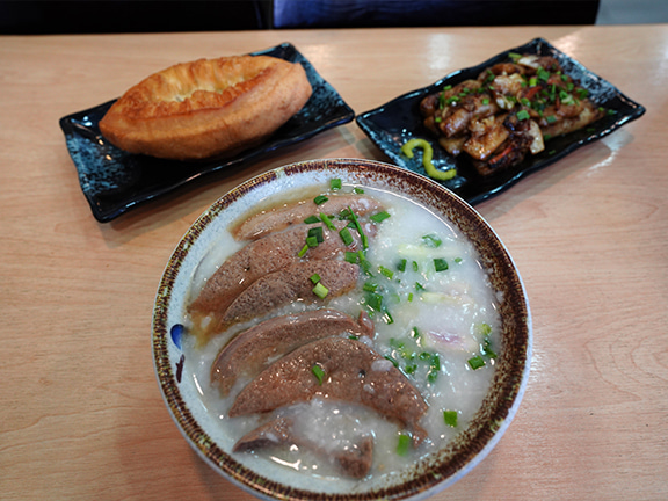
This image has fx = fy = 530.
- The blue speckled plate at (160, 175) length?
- That's around 0.198 m.
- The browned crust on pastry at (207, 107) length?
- That's around 0.148 m.
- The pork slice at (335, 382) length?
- That's around 0.077 m.
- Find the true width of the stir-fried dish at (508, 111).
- The stir-fried dish at (508, 111): about 0.077 m.
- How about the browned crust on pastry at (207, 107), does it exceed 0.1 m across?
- No.
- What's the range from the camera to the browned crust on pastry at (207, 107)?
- Maybe 0.354 m.
